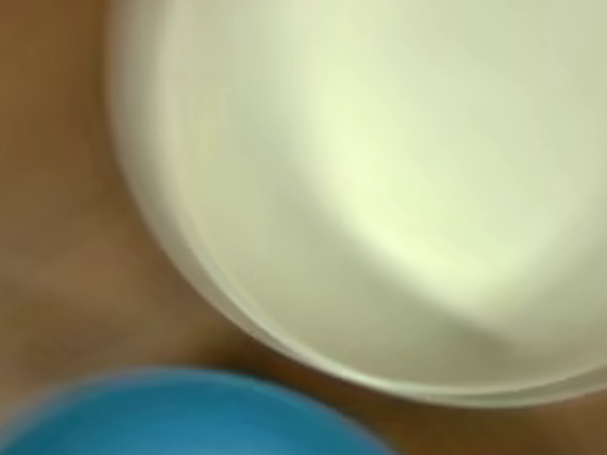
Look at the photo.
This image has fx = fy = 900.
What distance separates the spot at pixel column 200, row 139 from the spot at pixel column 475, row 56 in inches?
I'd say 3.8 inches.
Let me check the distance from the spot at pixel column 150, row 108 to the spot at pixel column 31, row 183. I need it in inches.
Around 2.5 inches, point to point.
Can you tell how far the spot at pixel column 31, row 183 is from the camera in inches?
The depth is 13.5 inches.
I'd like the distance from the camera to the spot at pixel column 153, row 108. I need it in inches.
Estimated at 12.0 inches.
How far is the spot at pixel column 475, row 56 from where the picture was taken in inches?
I'd say 12.1 inches.
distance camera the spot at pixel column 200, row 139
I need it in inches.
The depth is 11.6 inches.
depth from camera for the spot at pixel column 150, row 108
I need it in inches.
About 12.2 inches.
